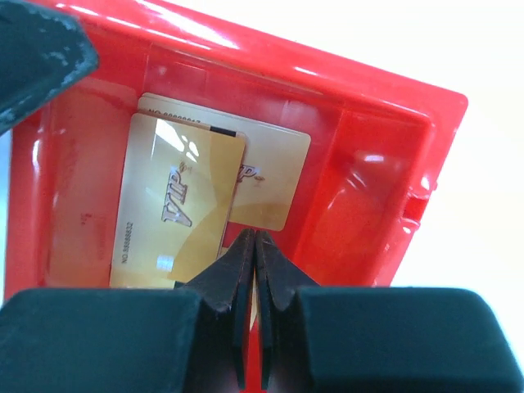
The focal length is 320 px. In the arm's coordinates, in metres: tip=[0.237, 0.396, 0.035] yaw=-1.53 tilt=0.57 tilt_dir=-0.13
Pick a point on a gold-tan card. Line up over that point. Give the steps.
Gold-tan card: at (181, 168)
Going straight down, the gripper lands at: (248, 210)
Error right in the picture ≈ -0.035 m
Error up in the picture ≈ 0.025 m
Picture right, in the arm's axes = (cos(yaw), sin(yaw)) = (cos(-1.53), sin(-1.53)) = (0.041, -0.999)
Picture up, in the arm's axes = (-sin(yaw), cos(yaw)) = (0.999, 0.041)
Move = error right × picture right + error up × picture up = -0.035 × (0.041, -0.999) + 0.025 × (0.999, 0.041) = (0.024, 0.036) m
Goal = tip + move = (0.237, 0.396) + (0.024, 0.036) = (0.261, 0.432) m
Length of the move = √(0.024² + 0.036²) = 0.043 m
Lined up to begin with (within 0.02 m)? 0.043 ≥ 0.02, so no
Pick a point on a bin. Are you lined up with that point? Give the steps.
Bin: at (381, 127)
Going straight down, the gripper lands at: (248, 210)
Error right in the picture ≈ 0.048 m
Error up in the picture ≈ 0.051 m
Picture right, in the arm's axes = (cos(yaw), sin(yaw)) = (cos(-1.53), sin(-1.53)) = (0.041, -0.999)
Picture up, in the arm's axes = (-sin(yaw), cos(yaw)) = (0.999, 0.041)
Move = error right × picture right + error up × picture up = 0.048 × (0.041, -0.999) + 0.051 × (0.999, 0.041) = (0.053, -0.046) m
Goal = tip + move = (0.237, 0.396) + (0.053, -0.046) = (0.290, 0.350) m
Length of the move = √(0.053² + (-0.046)²) = 0.070 m
Lined up (within 0.02 m)? 0.070 ≥ 0.02, so no
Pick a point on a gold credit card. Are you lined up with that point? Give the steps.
Gold credit card: at (275, 153)
Going straight down, the gripper lands at: (248, 210)
Error right in the picture ≈ 0.014 m
Error up in the picture ≈ 0.032 m
Picture right, in the arm's axes = (cos(yaw), sin(yaw)) = (cos(-1.53), sin(-1.53)) = (0.041, -0.999)
Picture up, in the arm's axes = (-sin(yaw), cos(yaw)) = (0.999, 0.041)
Move = error right × picture right + error up × picture up = 0.014 × (0.041, -0.999) + 0.032 × (0.999, 0.041) = (0.033, -0.013) m
Goal = tip + move = (0.237, 0.396) + (0.033, -0.013) = (0.270, 0.383) m
Length of the move = √(0.033² + (-0.013)²) = 0.035 m
Lined up (within 0.02 m)? 0.035 ≥ 0.02, so no
